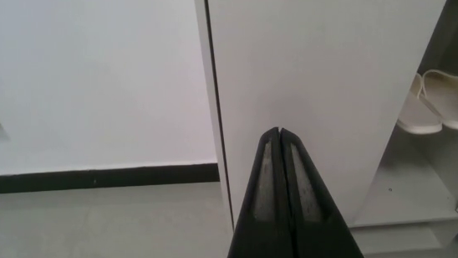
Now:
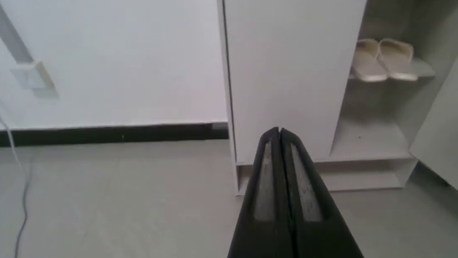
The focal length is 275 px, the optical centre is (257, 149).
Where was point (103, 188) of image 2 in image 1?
[65, 254]
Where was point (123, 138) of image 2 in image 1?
[94, 183]
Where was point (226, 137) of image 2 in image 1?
[218, 178]
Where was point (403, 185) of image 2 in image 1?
[444, 246]
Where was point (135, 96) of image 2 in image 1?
[105, 136]
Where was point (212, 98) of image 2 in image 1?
[201, 136]
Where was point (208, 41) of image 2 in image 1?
[193, 70]
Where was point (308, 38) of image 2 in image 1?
[335, 86]
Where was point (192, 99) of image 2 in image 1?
[176, 138]
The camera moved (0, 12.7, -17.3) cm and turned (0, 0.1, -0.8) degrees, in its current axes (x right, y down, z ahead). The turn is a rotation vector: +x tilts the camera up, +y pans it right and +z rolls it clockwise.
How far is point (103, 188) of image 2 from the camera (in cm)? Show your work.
In image 1: (65, 254)
Lens distortion: small
With the camera's turn undone = (65, 254) rotated by (0, -0.1, 0.8) degrees = (63, 251)
Parallax in y = 251 − 188 = 63 px
Pixels from centre = 251 − 149 = 102 px
Depth = (focal length × move down − pixels from centre × move ahead) / parallax = (275 × 12.7 − 102 × (-17.3)) / 63 = (3492.5 − (-1764.6)) / 63 = 5257.1 / 63 = 83.4 cm
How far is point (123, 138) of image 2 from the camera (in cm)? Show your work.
In image 1: (94, 183)
Lens distortion: small
With the camera's turn undone = (94, 183) rotated by (0, -0.1, 0.8) degrees = (93, 181)
Parallax in y = 181 − 138 = 43 px
Pixels from centre = 181 − 149 = 32 px
Depth = (focal length × move down − pixels from centre × move ahead) / parallax = (275 × 12.7 − 32 × (-17.3)) / 43 = (3492.5 − (-553.6)) / 43 = 4046.1 / 43 = 94.1 cm
